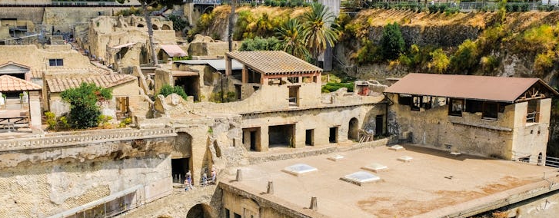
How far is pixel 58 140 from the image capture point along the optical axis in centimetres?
2622

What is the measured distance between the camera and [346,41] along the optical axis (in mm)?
54711

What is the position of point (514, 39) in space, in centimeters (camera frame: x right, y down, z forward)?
(1682, -500, 4158)

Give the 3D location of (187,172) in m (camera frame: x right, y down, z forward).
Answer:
(-4.89, 3.39, 30.10)

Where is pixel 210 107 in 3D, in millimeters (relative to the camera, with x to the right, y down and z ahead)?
(-4230, -70, 34437)

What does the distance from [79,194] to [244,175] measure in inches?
328

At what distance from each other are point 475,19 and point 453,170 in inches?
760

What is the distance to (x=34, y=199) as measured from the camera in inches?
1039

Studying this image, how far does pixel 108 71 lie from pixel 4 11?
1692 inches

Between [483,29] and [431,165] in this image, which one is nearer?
[431,165]

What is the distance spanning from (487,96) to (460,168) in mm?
4711

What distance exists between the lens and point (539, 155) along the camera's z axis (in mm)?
34549

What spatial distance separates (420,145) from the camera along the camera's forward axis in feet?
123

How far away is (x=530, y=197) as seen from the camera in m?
27.2

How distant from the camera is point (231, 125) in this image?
31.8 m

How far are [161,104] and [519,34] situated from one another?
2609 centimetres

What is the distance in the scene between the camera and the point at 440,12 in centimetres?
4955

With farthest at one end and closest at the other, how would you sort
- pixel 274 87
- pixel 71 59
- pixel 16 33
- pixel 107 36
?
pixel 16 33 > pixel 107 36 > pixel 71 59 > pixel 274 87

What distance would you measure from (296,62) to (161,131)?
13.3 metres

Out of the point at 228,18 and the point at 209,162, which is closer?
the point at 209,162

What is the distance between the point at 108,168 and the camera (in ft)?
92.1

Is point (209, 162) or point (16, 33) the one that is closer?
point (209, 162)

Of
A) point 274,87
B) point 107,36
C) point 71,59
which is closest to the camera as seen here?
point 274,87
